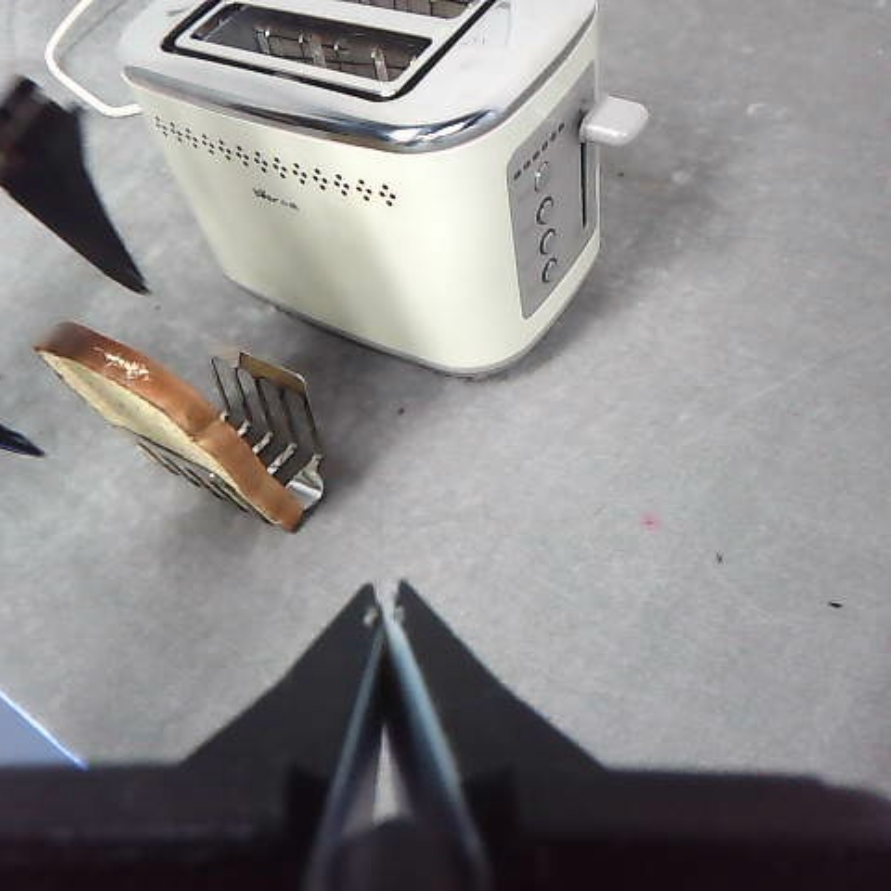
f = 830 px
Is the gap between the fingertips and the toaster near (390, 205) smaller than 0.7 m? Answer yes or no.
yes
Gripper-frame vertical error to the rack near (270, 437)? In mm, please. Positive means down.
109
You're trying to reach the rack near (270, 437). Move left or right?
left
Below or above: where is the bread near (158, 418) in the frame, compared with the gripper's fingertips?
above
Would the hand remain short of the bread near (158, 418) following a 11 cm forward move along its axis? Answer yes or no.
yes
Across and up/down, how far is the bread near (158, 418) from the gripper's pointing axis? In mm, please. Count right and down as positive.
[-96, 46]
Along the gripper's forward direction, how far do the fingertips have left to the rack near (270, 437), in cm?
37.0
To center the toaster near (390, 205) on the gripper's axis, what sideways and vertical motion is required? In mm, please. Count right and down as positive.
[2, -34]
